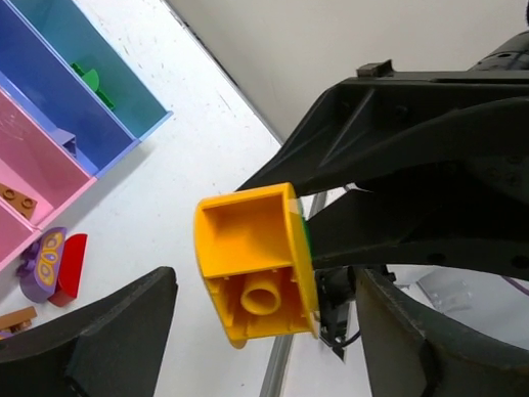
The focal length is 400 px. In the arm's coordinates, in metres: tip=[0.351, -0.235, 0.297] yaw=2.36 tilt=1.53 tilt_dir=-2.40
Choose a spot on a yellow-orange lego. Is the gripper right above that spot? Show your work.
Yellow-orange lego: pixel (250, 233)
Going straight down, the gripper lands at: (263, 277)
Error right in the picture: about -0.016 m
Error up in the picture: about 0.006 m
Picture right, in the arm's axes = (cos(yaw), sin(yaw)) = (cos(2.36), sin(2.36)) = (-0.710, 0.704)
Picture up, in the arm's axes = (-sin(yaw), cos(yaw)) = (-0.704, -0.710)
Move = error right * picture right + error up * picture up = -0.016 * (-0.710, 0.704) + 0.006 * (-0.704, -0.710) = (0.007, -0.016) m
Goal = tip + move = (0.351, -0.235) + (0.007, -0.016) = (0.358, -0.251) m
Distance to move = sqrt(0.007^2 + (-0.016)^2) = 0.017 m
Lined up (within 0.02 m)? 0.017 < 0.02, so yes
